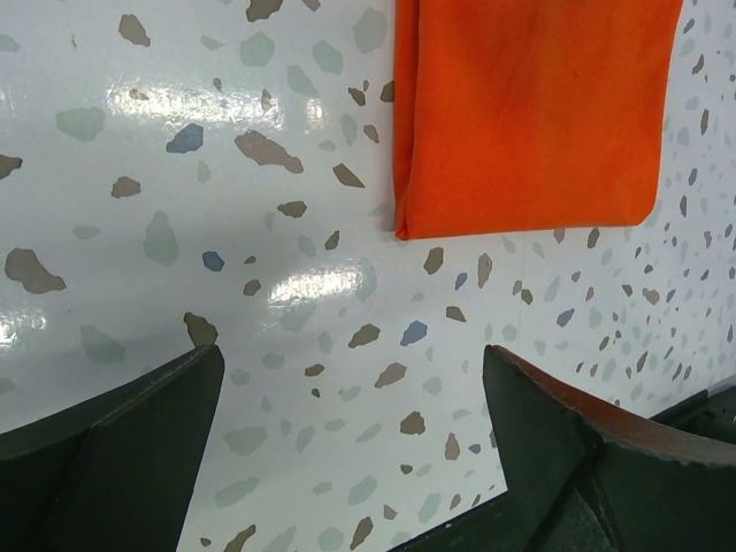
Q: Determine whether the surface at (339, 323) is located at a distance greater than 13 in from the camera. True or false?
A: False.
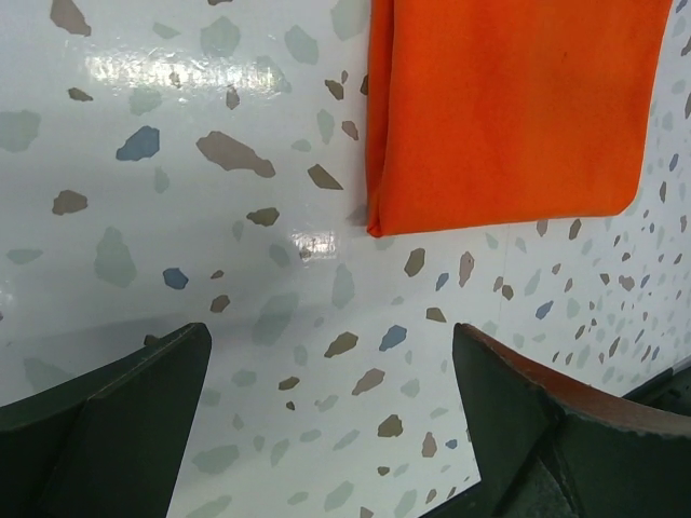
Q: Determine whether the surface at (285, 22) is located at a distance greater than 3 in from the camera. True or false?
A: True.
